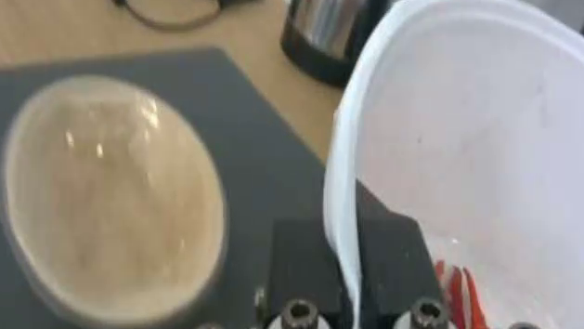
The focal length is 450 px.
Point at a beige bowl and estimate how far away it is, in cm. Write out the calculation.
Pixel: (112, 206)
Endpoints: (52, 83), (170, 319)
Apparent size = sqrt((170 - 52)^2 + (319 - 83)^2) = 264 px
True size ≈ 19.6 cm
Distance = focal length * true size / apparent size = 450 * 19.6 / 264 = 33.4 cm
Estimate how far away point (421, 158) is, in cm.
19.9
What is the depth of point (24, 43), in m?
0.52
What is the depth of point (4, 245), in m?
0.34
